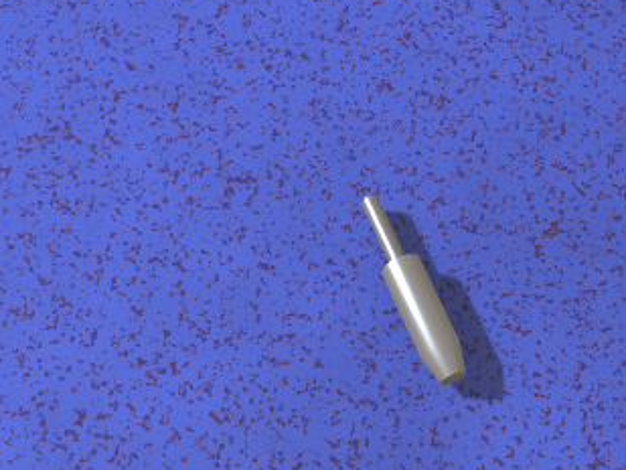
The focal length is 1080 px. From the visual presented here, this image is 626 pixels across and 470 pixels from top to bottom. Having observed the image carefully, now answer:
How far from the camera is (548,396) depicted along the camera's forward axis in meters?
0.23

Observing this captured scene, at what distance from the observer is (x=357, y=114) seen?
0.26 meters

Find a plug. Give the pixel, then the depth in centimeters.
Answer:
(416,300), 22.6 centimeters

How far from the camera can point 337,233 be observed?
243 mm

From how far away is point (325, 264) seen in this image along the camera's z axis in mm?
240

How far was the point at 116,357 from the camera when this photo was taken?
0.749ft

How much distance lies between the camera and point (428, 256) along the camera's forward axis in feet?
0.79

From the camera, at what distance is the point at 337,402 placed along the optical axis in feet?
0.73

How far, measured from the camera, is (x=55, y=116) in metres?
0.26
